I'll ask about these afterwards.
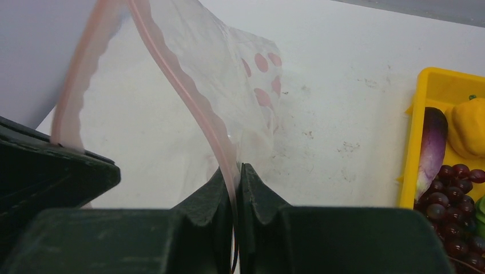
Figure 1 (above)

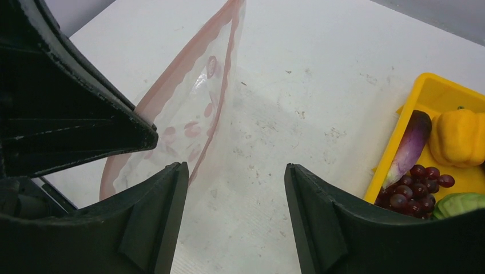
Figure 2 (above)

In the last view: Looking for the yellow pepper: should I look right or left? right
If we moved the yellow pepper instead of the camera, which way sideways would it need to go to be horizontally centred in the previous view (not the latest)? left
